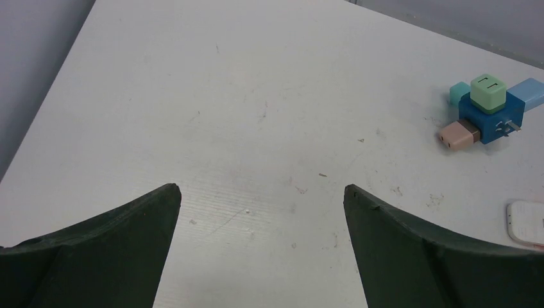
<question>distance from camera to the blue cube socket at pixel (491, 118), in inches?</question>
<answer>about 16.0in</answer>
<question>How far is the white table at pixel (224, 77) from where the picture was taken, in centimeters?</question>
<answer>about 42.7cm</answer>
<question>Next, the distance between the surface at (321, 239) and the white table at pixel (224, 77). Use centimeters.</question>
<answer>about 27.7cm</answer>
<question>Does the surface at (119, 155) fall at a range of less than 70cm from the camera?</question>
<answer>yes</answer>
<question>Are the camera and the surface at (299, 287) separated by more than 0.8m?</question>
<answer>no</answer>
